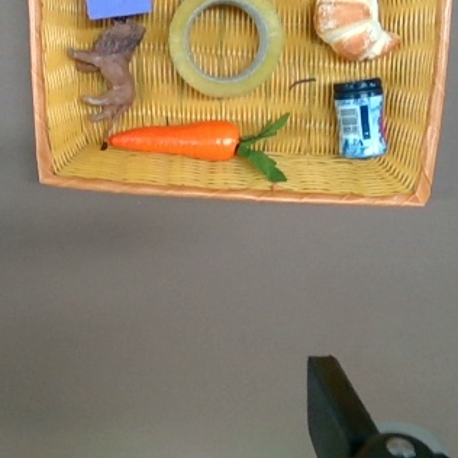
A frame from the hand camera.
length estimate for the small blue-topped can at x=357, y=99	0.077 m
measured depth of the small blue-topped can at x=357, y=99	0.556 m
the small blue-topped can at x=357, y=99_width	0.045 m
